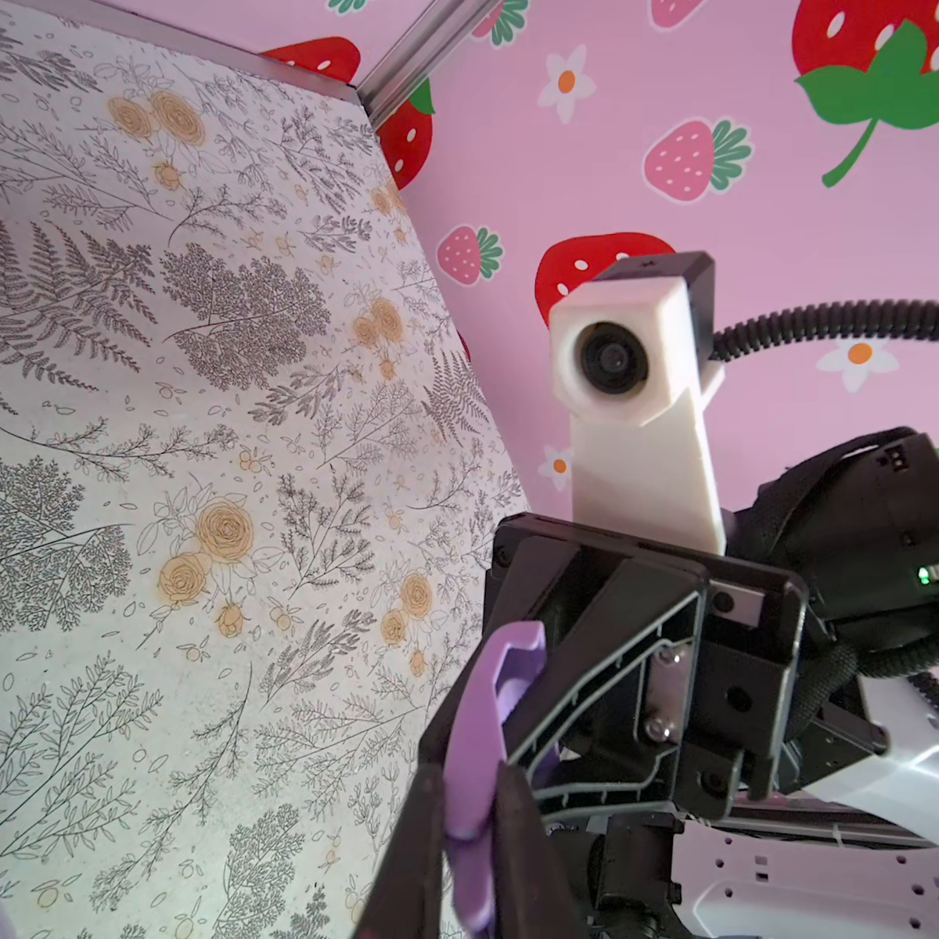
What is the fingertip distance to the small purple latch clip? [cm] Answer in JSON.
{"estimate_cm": 3.1}

